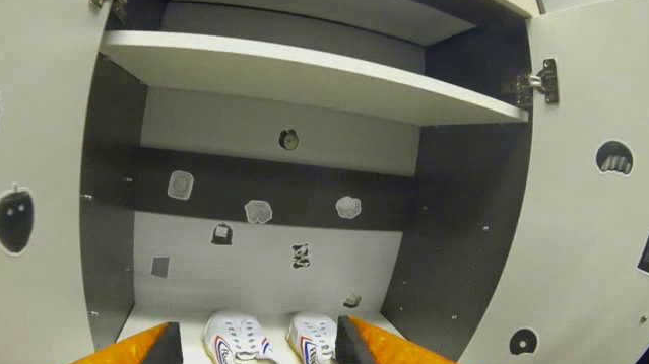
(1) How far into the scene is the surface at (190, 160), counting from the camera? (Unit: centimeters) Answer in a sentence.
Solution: From the viewpoint of this photo, the surface at (190, 160) is 50.2 cm away.
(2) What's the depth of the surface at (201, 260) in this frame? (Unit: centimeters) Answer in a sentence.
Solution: The depth of the surface at (201, 260) is 53.5 cm.
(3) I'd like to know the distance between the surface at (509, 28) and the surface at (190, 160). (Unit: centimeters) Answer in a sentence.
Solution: The segment joining the surface at (509, 28) and the surface at (190, 160) has a length of 56.6 cm.
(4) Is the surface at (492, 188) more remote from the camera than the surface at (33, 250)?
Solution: Yes
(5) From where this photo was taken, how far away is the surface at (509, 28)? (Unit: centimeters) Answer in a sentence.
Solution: Measured from the camera, the surface at (509, 28) is 37.8 cm away.
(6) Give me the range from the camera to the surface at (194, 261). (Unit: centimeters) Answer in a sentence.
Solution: The distance from the camera to the surface at (194, 261) comes out to 53.1 cm.
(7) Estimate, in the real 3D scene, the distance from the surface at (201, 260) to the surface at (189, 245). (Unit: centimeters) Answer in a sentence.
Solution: Measured in 3D, the distance from the surface at (201, 260) to the surface at (189, 245) is 3.8 cm.
